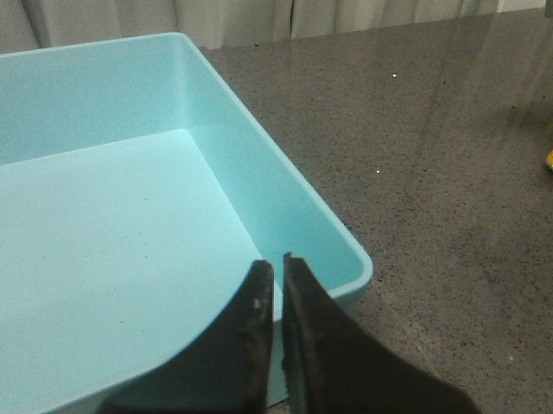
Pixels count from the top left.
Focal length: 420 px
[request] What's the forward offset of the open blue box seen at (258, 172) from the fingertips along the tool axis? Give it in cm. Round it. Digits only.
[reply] 18
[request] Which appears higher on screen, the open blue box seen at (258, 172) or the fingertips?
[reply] the open blue box seen at (258, 172)
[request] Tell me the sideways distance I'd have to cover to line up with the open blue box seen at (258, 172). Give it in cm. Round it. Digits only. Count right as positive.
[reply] -1
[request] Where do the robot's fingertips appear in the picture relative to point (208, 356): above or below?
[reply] above
